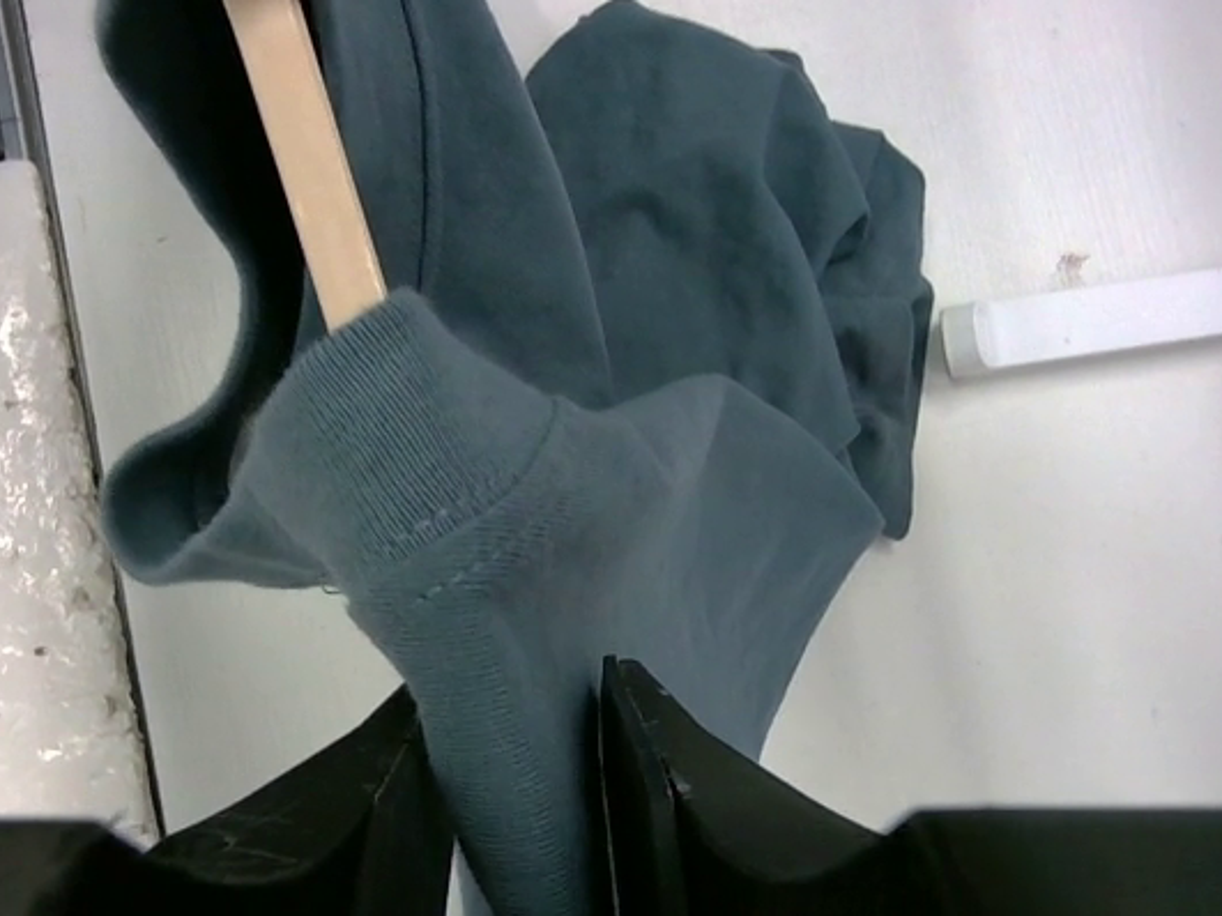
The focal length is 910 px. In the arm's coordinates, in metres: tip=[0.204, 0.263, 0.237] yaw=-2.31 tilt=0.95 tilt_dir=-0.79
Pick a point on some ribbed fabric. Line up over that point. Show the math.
Ribbed fabric: at (735, 265)
Where the gripper would land: (531, 675)
Gap right in the picture ≈ 0.093 m
Gap up in the picture ≈ 0.154 m
Picture right, in the arm's axes = (cos(yaw), sin(yaw)) = (cos(-2.31), sin(-2.31)) = (-0.674, -0.739)
Picture up, in the arm's axes = (-sin(yaw), cos(yaw)) = (0.739, -0.674)
Move = gap right * picture right + gap up * picture up = 0.093 * (-0.674, -0.739) + 0.154 * (0.739, -0.674) = (0.051, -0.173) m
Target = tip + move = (0.204, 0.263) + (0.051, -0.173) = (0.255, 0.090) m
Length of the move = sqrt(0.051^2 + (-0.173)^2) = 0.180 m
Lined up to begin with (within 0.02 m)? 0.180 >= 0.02, so no
